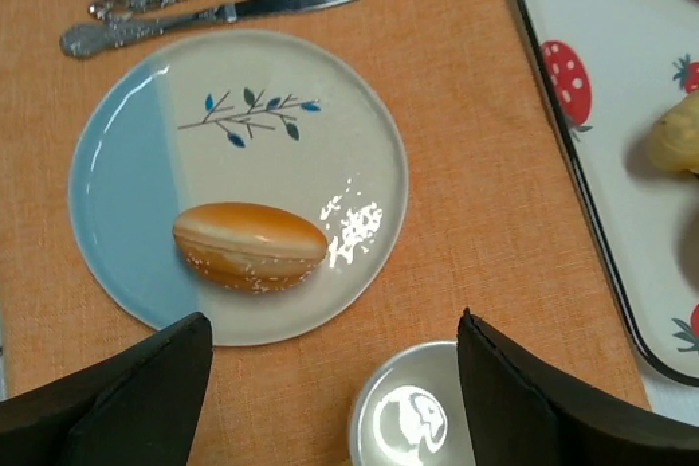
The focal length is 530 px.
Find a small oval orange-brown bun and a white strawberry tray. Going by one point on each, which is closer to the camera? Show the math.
Small oval orange-brown bun: at (243, 246), depth ≈ 27.5 cm
White strawberry tray: at (621, 44), depth ≈ 38.1 cm
Depths: 27.5 < 38.1
Closer: small oval orange-brown bun
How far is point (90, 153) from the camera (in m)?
0.329
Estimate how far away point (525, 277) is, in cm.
32.9
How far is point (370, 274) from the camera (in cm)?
31.7
